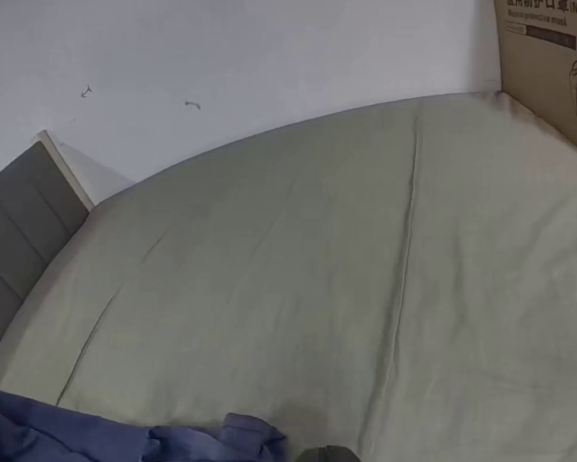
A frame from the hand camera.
- nearer the camera, the spot at pixel column 190, row 228 or the spot at pixel column 298, row 278: spot at pixel column 298, row 278
- sensor-to-spot at pixel column 455, row 221 distance (cm): 40.3
- the spot at pixel column 479, row 163 camera depth (cm): 50.7
- 3D distance between the spot at pixel column 526, row 163 and the spot at pixel column 155, row 423 (cm): 66.8
- camera-to-spot at pixel column 155, row 423 distance (cm): 30.5
- range to the spot at pixel column 302, row 76 (cm): 93.1
- the spot at pixel column 479, row 163 ↔ the spot at pixel column 190, row 228 distance (cm): 54.3
- the spot at pixel column 526, row 163 depth (cm): 47.1
